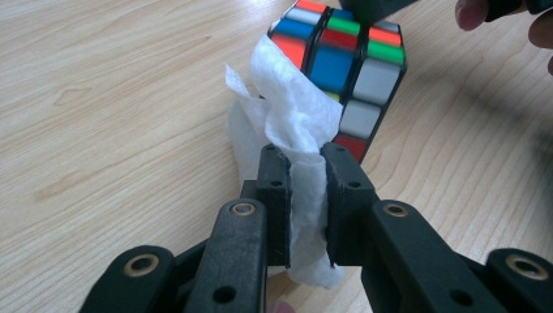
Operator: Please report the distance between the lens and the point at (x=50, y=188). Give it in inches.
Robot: 5.3
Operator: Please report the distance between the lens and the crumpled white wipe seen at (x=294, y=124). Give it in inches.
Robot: 3.3
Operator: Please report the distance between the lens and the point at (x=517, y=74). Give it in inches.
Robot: 8.9
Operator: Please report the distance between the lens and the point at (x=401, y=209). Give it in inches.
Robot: 2.8
